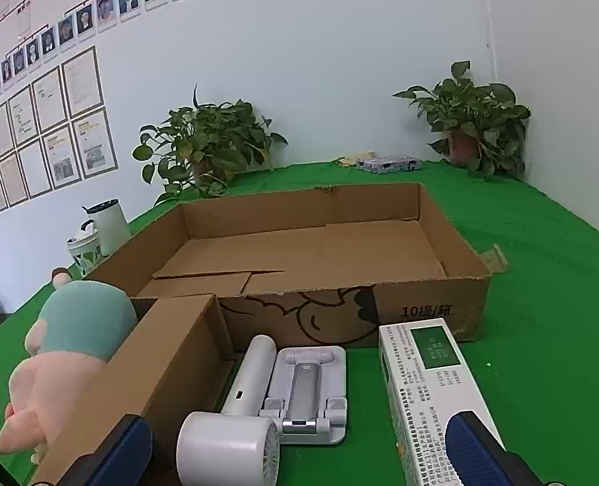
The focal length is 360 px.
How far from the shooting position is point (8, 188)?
6.170ft

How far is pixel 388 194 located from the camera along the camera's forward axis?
647 mm

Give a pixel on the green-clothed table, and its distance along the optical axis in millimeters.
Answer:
(586,373), 262 millimeters

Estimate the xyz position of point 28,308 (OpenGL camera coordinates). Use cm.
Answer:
(-55.1, -10.4, -56.4)

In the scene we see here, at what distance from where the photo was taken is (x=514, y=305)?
389 millimetres

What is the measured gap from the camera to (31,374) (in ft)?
0.716

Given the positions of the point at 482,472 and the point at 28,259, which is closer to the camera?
the point at 482,472

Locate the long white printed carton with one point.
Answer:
(430, 414)

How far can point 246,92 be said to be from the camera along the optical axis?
4.751ft

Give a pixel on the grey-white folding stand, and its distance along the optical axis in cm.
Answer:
(308, 393), 28.0 cm

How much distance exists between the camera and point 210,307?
322mm

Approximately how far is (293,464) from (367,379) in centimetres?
11.3

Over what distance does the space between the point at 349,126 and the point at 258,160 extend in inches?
15.70

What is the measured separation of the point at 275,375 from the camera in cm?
30.7

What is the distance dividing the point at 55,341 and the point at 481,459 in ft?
1.021

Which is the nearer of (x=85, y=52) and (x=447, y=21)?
(x=447, y=21)

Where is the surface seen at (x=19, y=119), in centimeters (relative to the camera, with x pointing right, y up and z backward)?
(-176.7, 91.3, -168.5)

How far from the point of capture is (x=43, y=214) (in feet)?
6.211

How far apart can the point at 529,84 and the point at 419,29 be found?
21.16 inches

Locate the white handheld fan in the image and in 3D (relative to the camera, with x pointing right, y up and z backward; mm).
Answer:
(233, 442), at (-44, -130, -206)

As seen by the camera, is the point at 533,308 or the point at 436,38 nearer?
the point at 533,308
